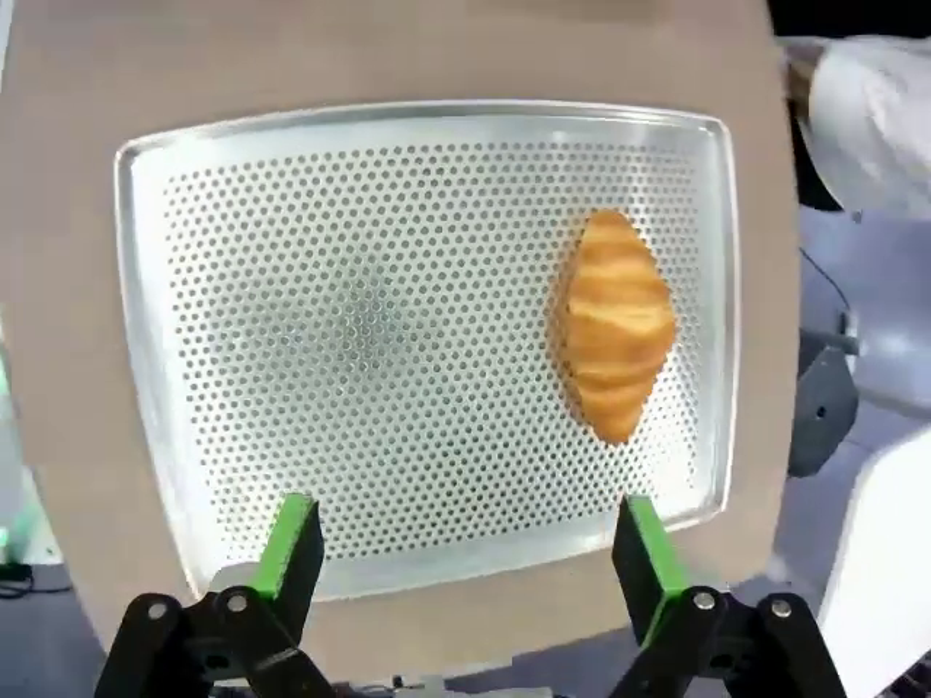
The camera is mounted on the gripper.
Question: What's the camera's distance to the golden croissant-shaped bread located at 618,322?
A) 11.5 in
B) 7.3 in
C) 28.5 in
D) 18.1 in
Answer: A)

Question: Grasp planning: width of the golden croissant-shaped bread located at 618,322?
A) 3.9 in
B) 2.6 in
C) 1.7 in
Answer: B)

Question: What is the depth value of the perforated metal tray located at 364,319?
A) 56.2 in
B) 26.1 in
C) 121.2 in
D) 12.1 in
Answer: D)

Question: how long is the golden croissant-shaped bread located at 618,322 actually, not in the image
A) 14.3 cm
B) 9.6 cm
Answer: A)

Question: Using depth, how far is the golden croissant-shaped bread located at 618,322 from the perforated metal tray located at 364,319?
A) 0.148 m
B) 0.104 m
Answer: A)

